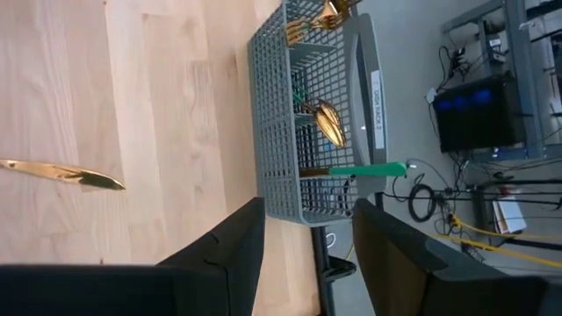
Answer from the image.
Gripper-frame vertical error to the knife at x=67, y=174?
down 8.4 centimeters
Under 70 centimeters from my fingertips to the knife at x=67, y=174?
yes
